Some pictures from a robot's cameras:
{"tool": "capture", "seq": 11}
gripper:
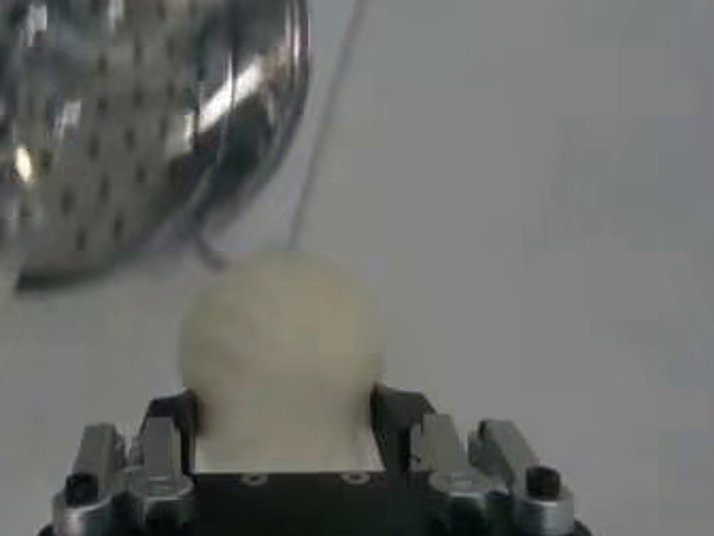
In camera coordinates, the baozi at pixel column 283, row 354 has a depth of nine inches.
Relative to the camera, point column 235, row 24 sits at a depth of sixteen inches.
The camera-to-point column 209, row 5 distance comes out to sixteen inches.
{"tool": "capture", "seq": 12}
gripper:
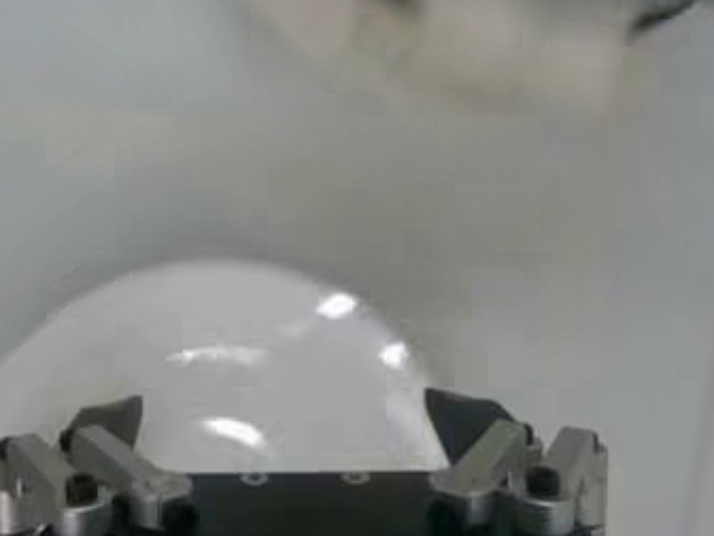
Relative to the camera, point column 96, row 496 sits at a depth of six inches.
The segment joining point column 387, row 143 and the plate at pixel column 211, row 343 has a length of seven inches.
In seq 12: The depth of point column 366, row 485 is six inches.
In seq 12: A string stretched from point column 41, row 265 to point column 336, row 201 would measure seven inches.
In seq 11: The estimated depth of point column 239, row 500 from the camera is six inches.
